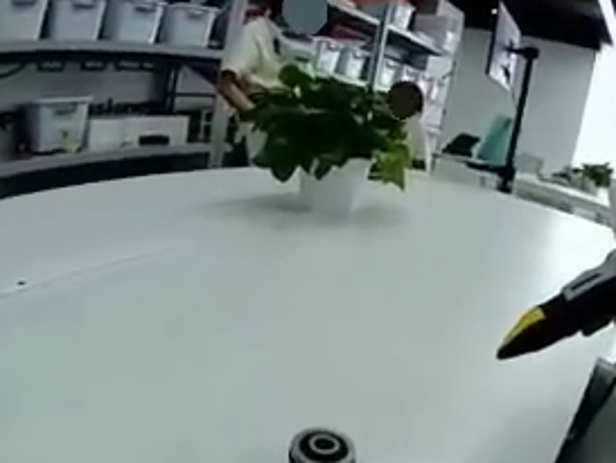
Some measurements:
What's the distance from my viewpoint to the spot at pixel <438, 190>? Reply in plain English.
1.64m, roughly.
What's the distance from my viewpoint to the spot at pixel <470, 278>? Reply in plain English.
0.71m, roughly.
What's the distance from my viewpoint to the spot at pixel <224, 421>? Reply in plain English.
0.33m, roughly.
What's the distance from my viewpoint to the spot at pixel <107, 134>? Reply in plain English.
2.37m, roughly.
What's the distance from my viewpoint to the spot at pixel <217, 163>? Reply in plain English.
2.74m, roughly.
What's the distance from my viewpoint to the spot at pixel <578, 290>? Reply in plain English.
0.31m, roughly.
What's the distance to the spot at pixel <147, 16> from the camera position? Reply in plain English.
2.11m or so.
